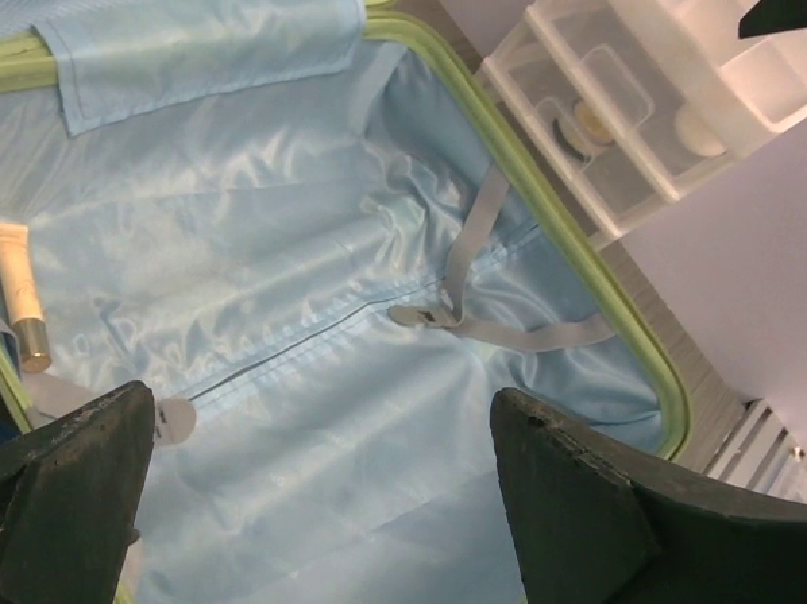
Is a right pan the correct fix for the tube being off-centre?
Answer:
no
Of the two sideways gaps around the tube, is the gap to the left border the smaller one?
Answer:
yes
